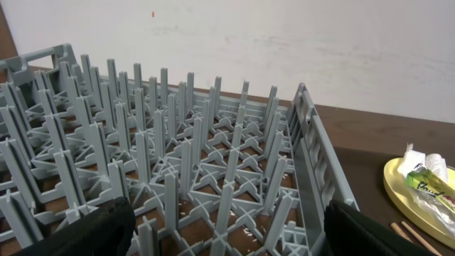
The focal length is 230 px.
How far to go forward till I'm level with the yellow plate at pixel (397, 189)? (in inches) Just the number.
7.8
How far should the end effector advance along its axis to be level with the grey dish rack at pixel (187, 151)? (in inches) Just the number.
5.9
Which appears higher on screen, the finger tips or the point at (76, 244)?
the finger tips
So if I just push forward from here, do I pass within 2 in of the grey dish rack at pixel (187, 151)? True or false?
false
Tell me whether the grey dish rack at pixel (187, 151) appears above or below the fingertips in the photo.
above
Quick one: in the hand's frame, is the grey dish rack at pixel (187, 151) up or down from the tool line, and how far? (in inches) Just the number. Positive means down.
2.6
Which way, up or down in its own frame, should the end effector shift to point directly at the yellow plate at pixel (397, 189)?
down
